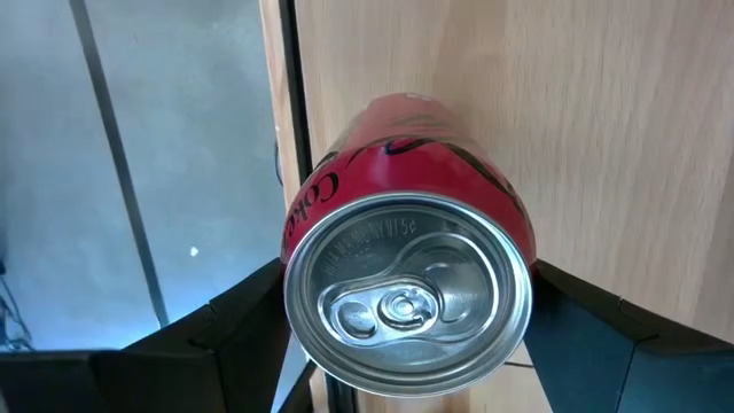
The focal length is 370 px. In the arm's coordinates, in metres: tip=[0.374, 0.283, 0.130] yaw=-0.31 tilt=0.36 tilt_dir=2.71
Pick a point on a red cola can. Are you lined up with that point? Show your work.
Red cola can: at (408, 286)
Going straight down, the gripper lands at: (403, 275)
Gap right in the picture ≈ 0.009 m
Gap up in the picture ≈ 0.011 m, ignoring height (the point only appears below the landing spot because of the viewpoint)
Picture right, in the arm's axes = (cos(yaw), sin(yaw)) = (cos(-0.31), sin(-0.31)) = (0.952, -0.305)
Picture up, in the arm's axes = (-sin(yaw), cos(yaw)) = (0.305, 0.952)
Move = gap right × picture right + gap up × picture up = 0.009 × (0.952, -0.305) + 0.011 × (0.305, 0.952) = (0.012, 0.008) m
Goal = tip + move = (0.374, 0.283) + (0.012, 0.008) = (0.386, 0.291) m
Length of the move = √(0.012² + 0.008²) = 0.014 m
Lined up (within 0.02 m)? 0.014 < 0.02, so yes
